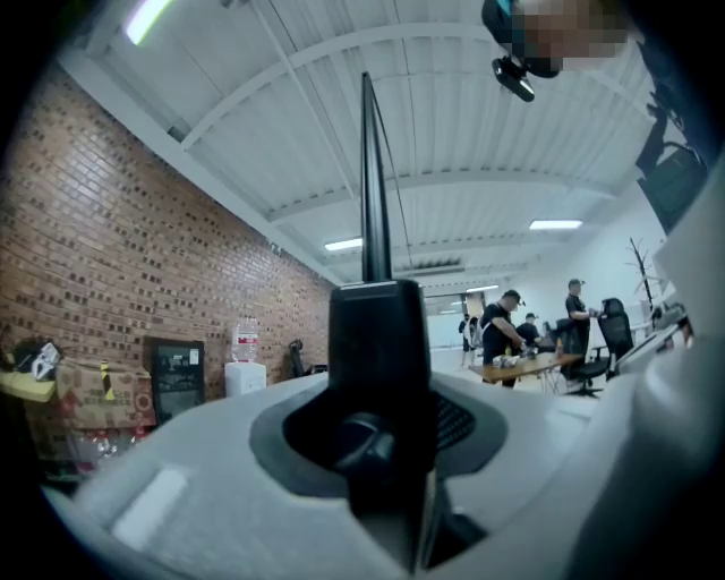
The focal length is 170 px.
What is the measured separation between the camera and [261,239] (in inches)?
71.99

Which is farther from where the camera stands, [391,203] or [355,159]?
[391,203]

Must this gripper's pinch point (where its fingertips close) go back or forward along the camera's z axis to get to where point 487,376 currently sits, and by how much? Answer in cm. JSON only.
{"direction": "forward", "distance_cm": 88.3}

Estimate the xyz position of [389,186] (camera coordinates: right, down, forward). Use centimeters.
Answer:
(25.0, -109.5, 166.0)

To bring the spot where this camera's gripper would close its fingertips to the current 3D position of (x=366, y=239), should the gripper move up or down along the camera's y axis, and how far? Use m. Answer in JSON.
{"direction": "up", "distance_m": 0.084}

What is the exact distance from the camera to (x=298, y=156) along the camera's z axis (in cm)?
130.4

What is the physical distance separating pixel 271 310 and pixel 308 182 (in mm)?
1545

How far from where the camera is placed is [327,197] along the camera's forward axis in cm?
178.3

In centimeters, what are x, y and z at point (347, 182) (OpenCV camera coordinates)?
(-17.7, -100.9, 147.4)

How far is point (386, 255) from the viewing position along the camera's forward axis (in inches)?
3.99

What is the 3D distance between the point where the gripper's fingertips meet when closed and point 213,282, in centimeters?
179.4

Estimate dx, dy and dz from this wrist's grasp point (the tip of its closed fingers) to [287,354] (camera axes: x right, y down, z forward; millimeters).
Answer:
(-1052, 821, 1960)

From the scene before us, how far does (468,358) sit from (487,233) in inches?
123.81

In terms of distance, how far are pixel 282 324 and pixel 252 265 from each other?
2.775 ft

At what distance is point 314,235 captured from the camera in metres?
2.542

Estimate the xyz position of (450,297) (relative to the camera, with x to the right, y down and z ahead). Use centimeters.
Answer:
(244.5, 26.1, 463.6)

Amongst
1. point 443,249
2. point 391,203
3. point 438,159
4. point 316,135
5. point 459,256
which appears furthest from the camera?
point 459,256

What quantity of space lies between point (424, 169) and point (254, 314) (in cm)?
237.0

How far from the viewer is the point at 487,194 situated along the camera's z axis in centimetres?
173.7

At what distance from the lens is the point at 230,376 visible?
112.1 centimetres

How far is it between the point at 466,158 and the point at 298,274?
2.593 m

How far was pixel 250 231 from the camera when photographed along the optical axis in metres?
1.678

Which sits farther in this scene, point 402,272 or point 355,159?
point 402,272

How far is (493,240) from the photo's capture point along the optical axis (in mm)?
2574

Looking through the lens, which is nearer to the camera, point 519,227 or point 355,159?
point 355,159

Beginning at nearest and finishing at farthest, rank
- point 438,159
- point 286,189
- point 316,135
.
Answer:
point 316,135 < point 438,159 < point 286,189

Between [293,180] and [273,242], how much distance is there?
84.1 centimetres
